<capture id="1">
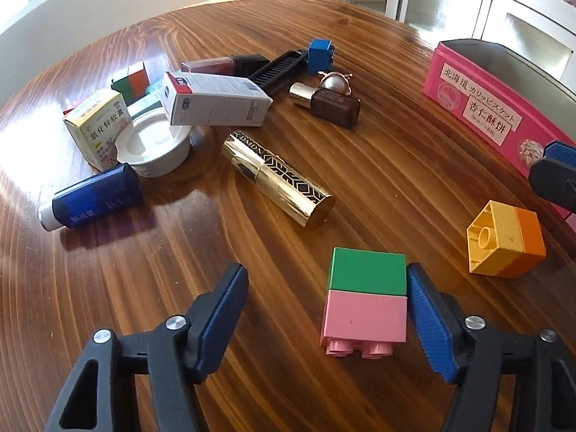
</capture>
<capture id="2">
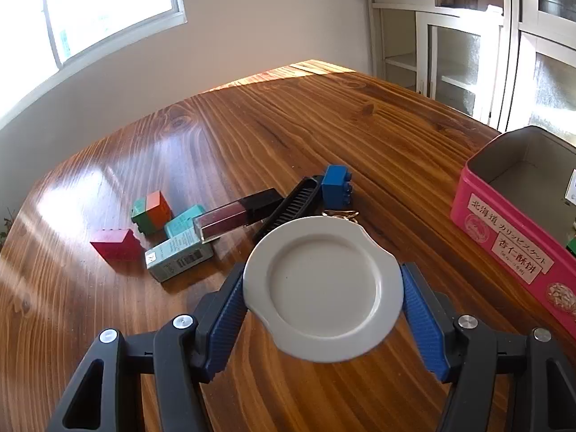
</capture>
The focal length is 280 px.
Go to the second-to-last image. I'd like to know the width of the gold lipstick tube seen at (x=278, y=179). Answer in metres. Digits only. 0.022
